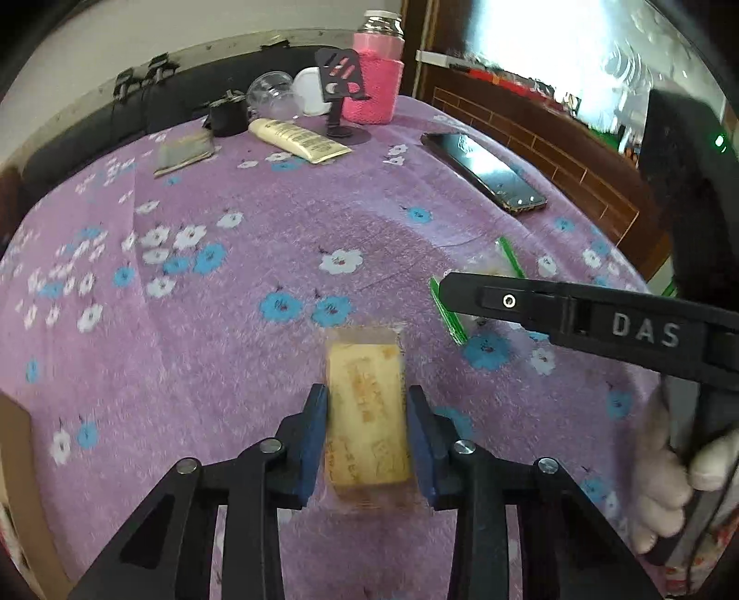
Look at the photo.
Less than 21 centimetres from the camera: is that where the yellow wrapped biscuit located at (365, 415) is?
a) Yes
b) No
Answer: a
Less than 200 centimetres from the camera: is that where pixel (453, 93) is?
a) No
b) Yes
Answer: b
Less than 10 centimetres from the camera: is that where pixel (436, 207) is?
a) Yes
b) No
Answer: b
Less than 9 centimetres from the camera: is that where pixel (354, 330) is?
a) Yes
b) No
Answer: b
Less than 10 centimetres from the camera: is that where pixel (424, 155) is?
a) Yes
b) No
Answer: b
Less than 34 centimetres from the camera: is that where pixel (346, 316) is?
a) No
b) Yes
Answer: b
